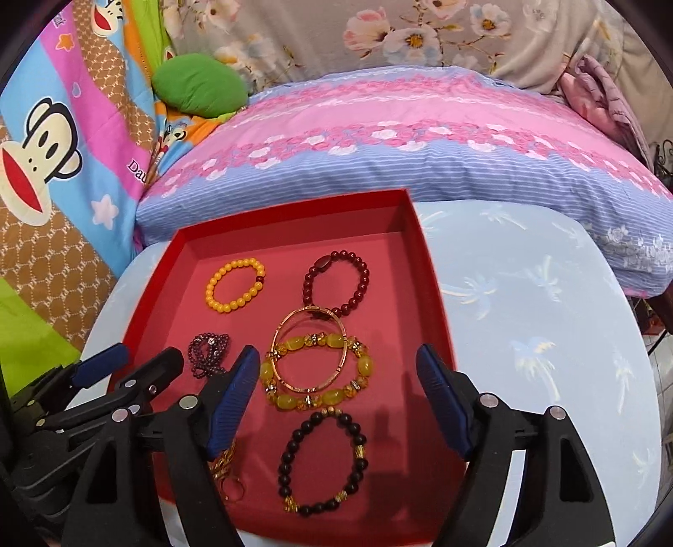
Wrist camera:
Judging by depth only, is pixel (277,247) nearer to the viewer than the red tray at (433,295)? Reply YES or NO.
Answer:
NO
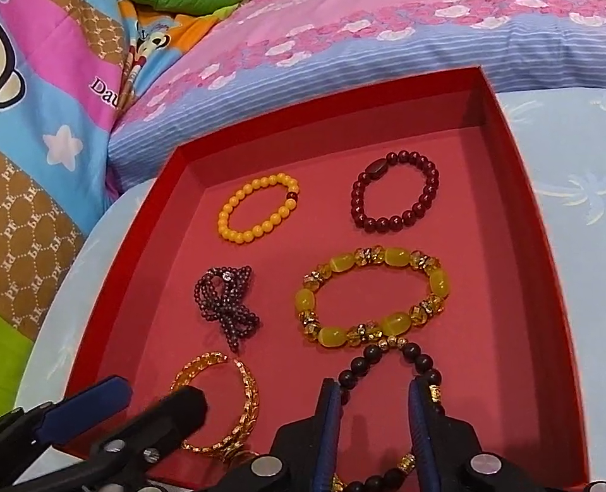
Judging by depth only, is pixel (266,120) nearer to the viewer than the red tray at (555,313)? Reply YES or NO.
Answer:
NO
